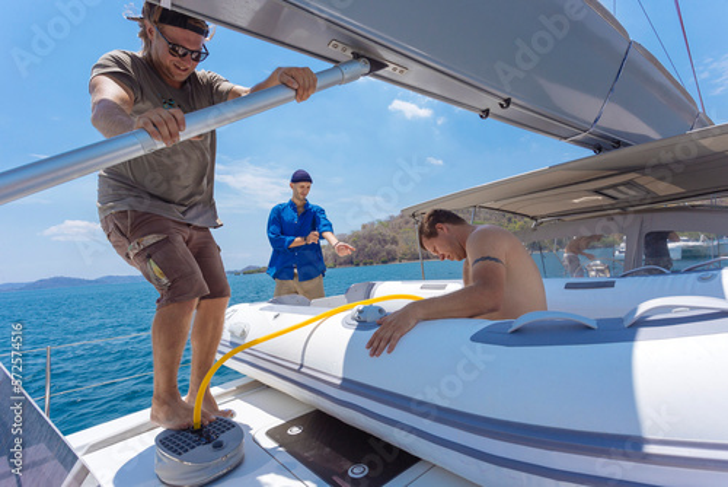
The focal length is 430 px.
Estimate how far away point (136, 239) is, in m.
1.53
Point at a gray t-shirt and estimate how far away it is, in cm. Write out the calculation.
Location: (168, 165)
Endpoints: (149, 63), (172, 219)
Apparent size = √((172 − 149)² + (219 − 63)²) = 158 px
Physical size ≈ 59.1 cm
Depth = focal length × physical size / apparent size = 430 × 59.1 / 158 = 160.8 cm
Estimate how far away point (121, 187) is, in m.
1.53
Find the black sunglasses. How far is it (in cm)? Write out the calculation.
Location: (184, 50)
Endpoints: (155, 28), (204, 59)
Apparent size = √((204 − 155)² + (59 − 28)²) = 58 px
Physical size ≈ 19.6 cm
Depth = focal length × physical size / apparent size = 430 × 19.6 / 58 = 145.3 cm
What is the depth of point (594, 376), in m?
1.16
